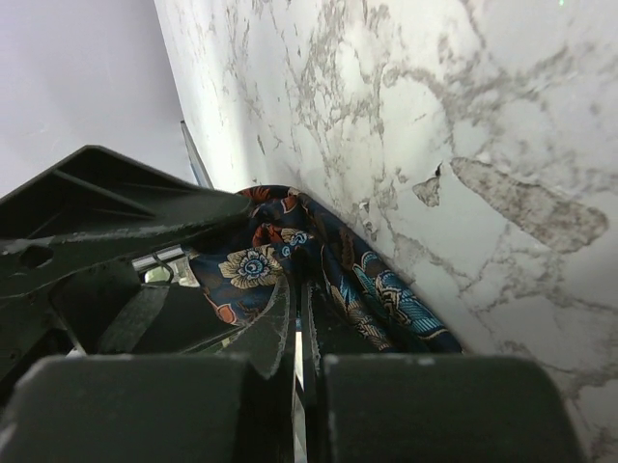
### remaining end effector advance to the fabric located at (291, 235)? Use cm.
~0.9 cm

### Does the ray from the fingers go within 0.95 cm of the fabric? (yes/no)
No

